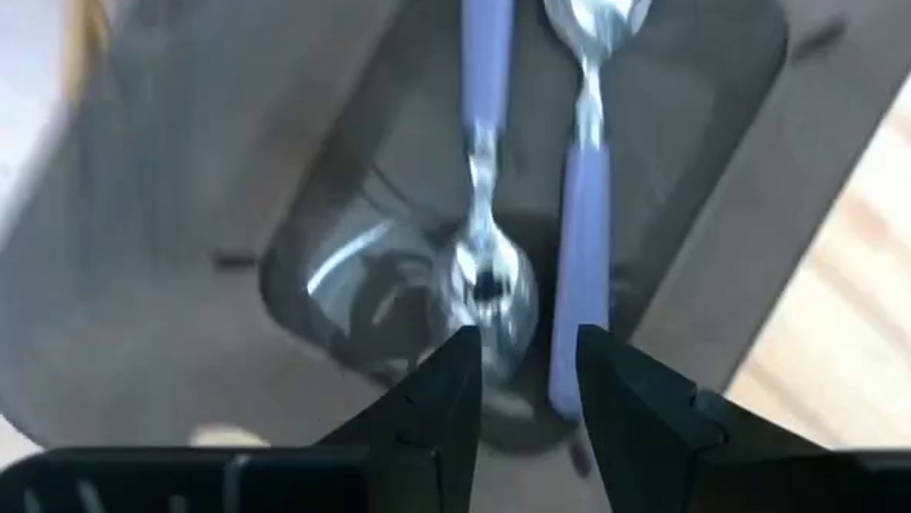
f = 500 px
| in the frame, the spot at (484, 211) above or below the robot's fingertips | above |
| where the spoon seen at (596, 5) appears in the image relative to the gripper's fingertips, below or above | above |
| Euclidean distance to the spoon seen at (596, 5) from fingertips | 4.3 inches |
